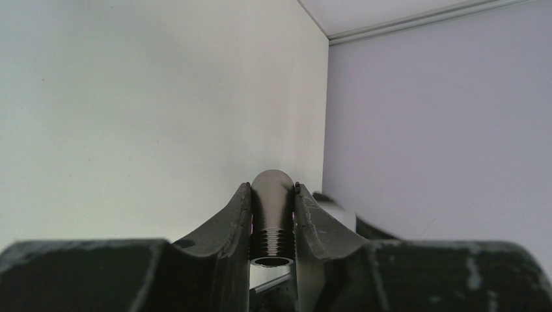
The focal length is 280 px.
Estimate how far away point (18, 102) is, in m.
0.265
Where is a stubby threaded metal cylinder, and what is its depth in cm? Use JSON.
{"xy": [273, 188], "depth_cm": 13.1}
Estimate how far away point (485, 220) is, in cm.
69.1
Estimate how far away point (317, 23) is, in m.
0.874
